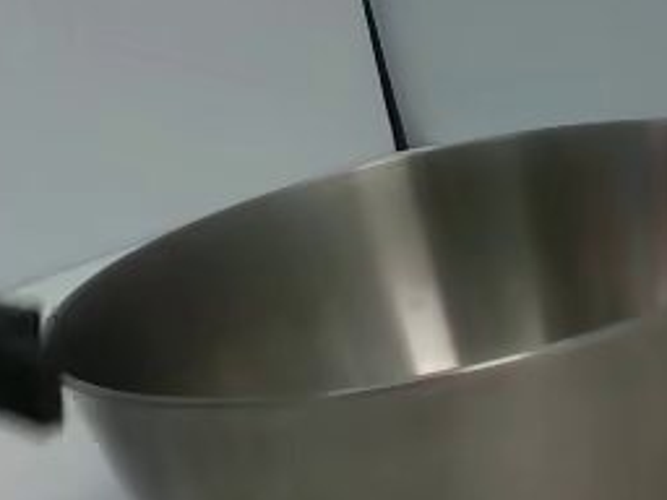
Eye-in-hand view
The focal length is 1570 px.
**Say how much deeper the point at (108, 89) sits than the point at (241, 441). Answer in mm.**
550 mm

**Say how much deeper the point at (243, 355) sits than the point at (306, 454). Answer in mm.**
161 mm

**Say how much deeper the point at (444, 19) sits than the point at (597, 144). Answer in mm.**
430 mm

**How far into the scene is the point at (582, 277), counting from the camera in mm?**
513 mm

